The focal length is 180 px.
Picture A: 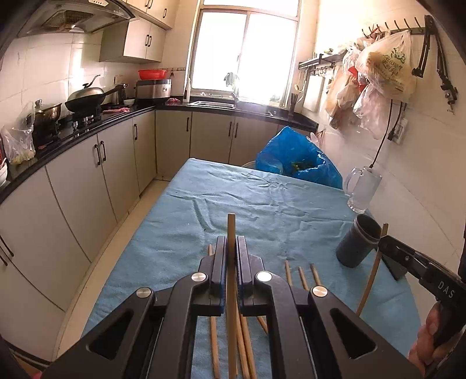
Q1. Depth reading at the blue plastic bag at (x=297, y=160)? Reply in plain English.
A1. The distance between the camera and the blue plastic bag at (x=297, y=160) comes out to 87.5 centimeters.

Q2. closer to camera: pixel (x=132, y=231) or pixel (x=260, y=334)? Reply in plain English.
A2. Weighing pixel (x=132, y=231) against pixel (x=260, y=334) for camera distance, the nearer is pixel (x=260, y=334).

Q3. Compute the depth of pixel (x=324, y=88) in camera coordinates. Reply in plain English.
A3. Pixel (x=324, y=88) sits 115.6 centimeters from the camera.

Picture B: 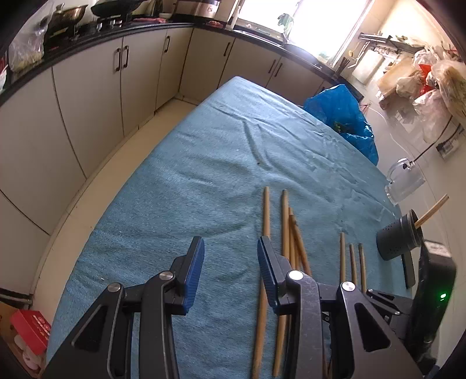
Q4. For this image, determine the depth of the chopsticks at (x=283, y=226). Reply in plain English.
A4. The distance between the lens and the chopsticks at (x=283, y=226) is 21.3 centimeters.

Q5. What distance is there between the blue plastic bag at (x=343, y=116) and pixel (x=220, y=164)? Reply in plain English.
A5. The real-world distance between the blue plastic bag at (x=343, y=116) and pixel (x=220, y=164) is approximately 74.4 centimeters.

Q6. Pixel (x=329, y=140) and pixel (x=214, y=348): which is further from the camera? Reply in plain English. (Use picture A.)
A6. When pixel (x=329, y=140) and pixel (x=214, y=348) are compared by camera distance, the farther is pixel (x=329, y=140).

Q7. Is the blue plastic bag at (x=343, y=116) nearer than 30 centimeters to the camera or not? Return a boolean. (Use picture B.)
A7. False

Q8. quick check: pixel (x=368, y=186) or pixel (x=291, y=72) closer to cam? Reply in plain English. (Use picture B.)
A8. For pixel (x=368, y=186) versus pixel (x=291, y=72), closer to the camera is pixel (x=368, y=186).

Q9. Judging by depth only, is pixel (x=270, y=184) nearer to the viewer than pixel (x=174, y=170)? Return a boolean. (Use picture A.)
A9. True

